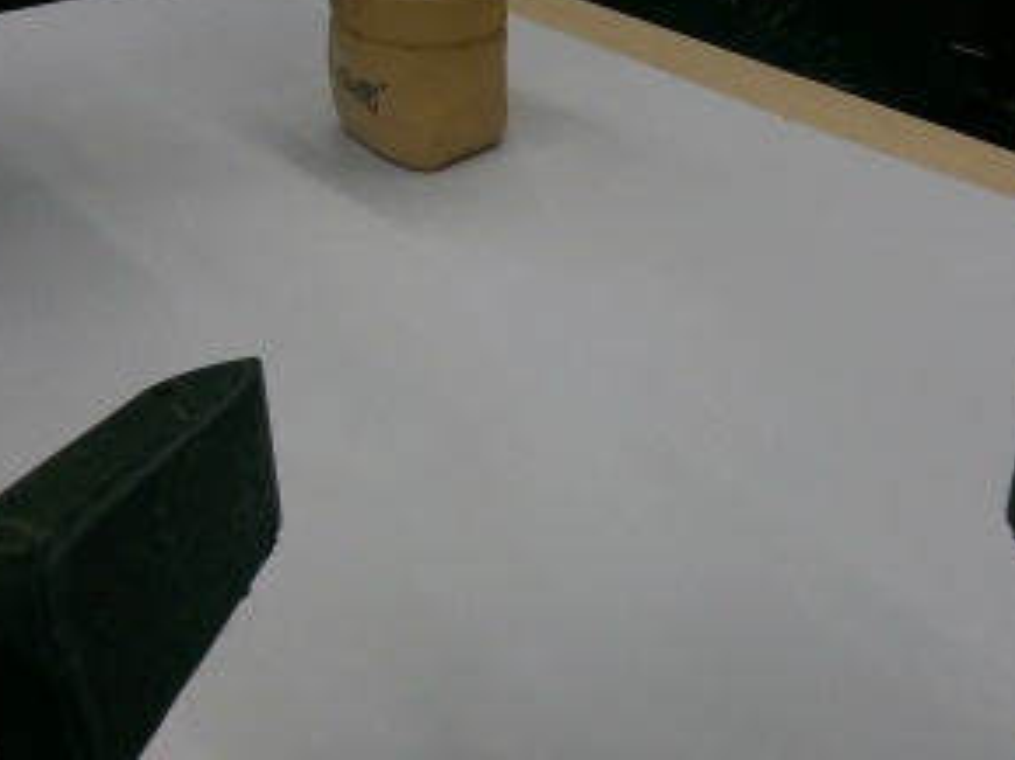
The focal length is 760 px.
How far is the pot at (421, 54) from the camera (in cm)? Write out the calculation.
True size: about 7.4 cm
Edge pixels: (330, 45), (505, 45)
Size in pixels = 505 - 330 = 175 px
Depth = focal length * true size / size in pixels = 760 * 7.4 / 175 = 32.1 cm
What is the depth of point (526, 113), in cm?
38.8
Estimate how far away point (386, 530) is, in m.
0.203
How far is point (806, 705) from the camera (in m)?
0.173
